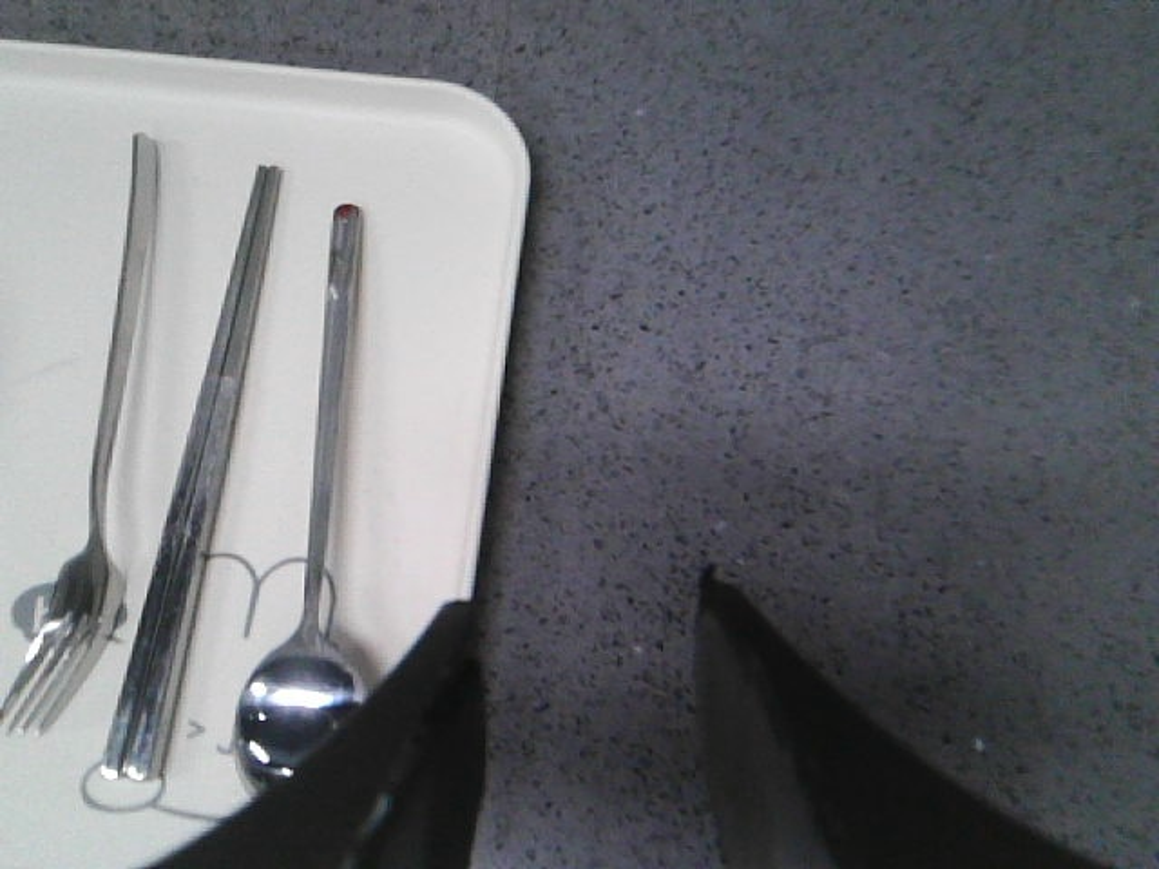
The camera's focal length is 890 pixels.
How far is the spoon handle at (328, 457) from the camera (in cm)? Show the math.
True size ≈ 13.5 cm
Edge pixels: (314, 633), (349, 205)
Apparent size = √((349 − 314)² + (633 − 205)²) = 429 px
Depth = focal length × true size ÷ apparent size = 890 × 13.5 ÷ 429 = 28.0 cm
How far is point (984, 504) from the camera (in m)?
0.270
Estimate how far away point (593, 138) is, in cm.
30.7
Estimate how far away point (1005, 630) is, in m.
0.259
